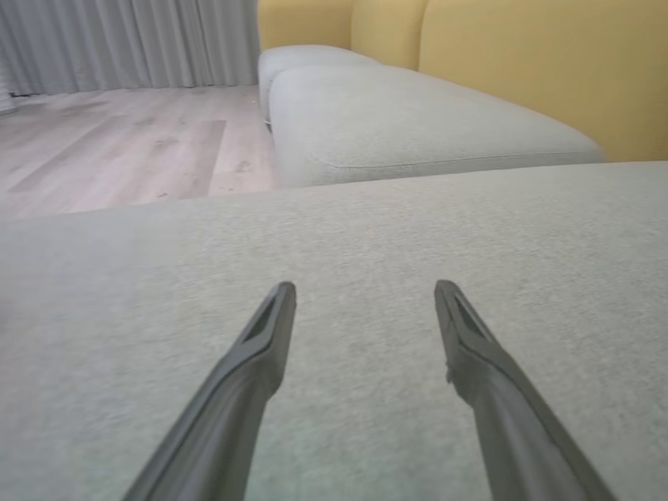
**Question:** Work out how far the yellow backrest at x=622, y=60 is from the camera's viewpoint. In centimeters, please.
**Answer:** 59.8 centimeters

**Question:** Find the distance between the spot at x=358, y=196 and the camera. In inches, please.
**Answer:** 12.2 inches

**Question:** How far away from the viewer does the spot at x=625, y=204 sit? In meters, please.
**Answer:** 0.275 meters

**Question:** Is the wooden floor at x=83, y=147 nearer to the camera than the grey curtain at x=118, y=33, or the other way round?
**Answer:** The wooden floor

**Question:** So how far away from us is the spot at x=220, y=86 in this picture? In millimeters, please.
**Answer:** 3196 millimeters

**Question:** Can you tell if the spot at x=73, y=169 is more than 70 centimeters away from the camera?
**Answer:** Yes

